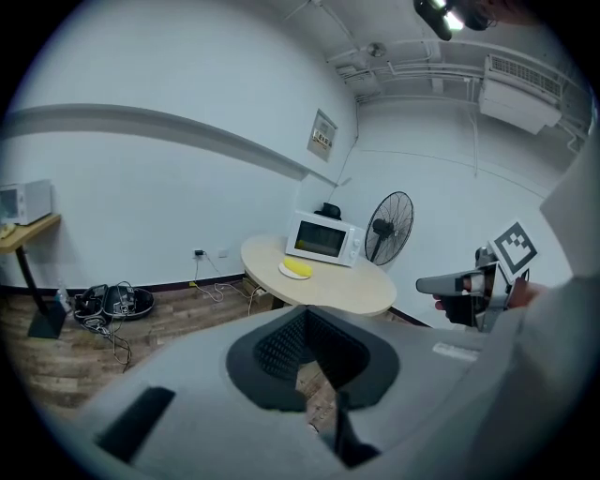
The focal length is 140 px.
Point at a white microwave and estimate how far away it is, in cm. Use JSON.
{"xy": [317, 237], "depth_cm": 78.8}
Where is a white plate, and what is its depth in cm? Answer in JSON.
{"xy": [284, 269], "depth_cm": 62.1}
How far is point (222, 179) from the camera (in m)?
1.106
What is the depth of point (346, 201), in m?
2.057
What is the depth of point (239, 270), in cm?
155.2
